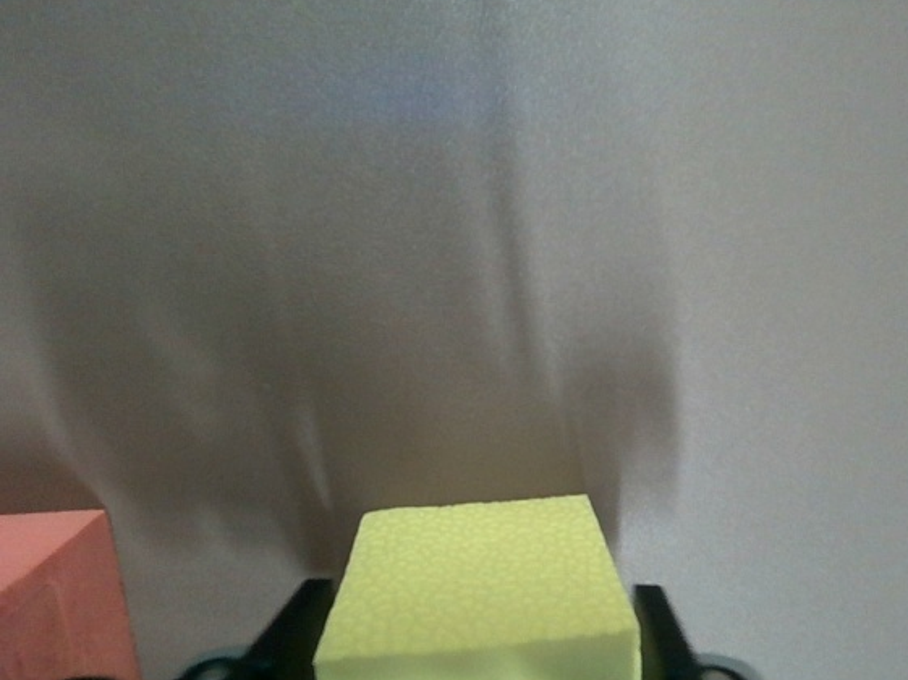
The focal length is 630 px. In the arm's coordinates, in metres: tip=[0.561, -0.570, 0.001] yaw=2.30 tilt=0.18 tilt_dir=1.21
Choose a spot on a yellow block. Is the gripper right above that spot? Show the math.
Yellow block: pixel (479, 646)
Where the gripper would land: (482, 607)
Offset right in the image ≈ -0.001 m
Offset up in the image ≈ 0.028 m (measured in the arm's xy plane; from this camera angle, the point appears below the landing spot)
Image right, in the arm's axes = (cos(yaw), sin(yaw)) = (cos(2.30), sin(2.30)) = (-0.666, 0.746)
Image up, in the arm's axes = (-sin(yaw), cos(yaw)) = (-0.746, -0.666)
Move = offset right * image right + offset up * image up = -0.001 * (-0.666, 0.746) + 0.028 * (-0.746, -0.666) = (-0.020, -0.019) m
Goal = tip + move = (0.561, -0.570) + (-0.020, -0.019) = (0.541, -0.589) m
Distance to move = sqrt((-0.020)^2 + (-0.019)^2) = 0.028 m
Lined up (within 0.02 m)? 0.028 >= 0.02, so no
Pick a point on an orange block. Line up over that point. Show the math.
Orange block: pixel (62, 601)
Where the gripper would land: (482, 607)
Offset right in the image ≈ -0.095 m
Offset up in the image ≈ 0.021 m
Image right, in the arm's axes = (cos(yaw), sin(yaw)) = (cos(2.30), sin(2.30)) = (-0.666, 0.746)
Image up, in the arm's axes = (-sin(yaw), cos(yaw)) = (-0.746, -0.666)
Move = offset right * image right + offset up * image up = -0.095 * (-0.666, 0.746) + 0.021 * (-0.746, -0.666) = (0.048, -0.085) m
Goal = tip + move = (0.561, -0.570) + (0.048, -0.085) = (0.609, -0.655) m
Distance to move = sqrt(0.048^2 + (-0.085)^2) = 0.098 m
Already lined up (within 0.02 m)? 0.098 >= 0.02, so no
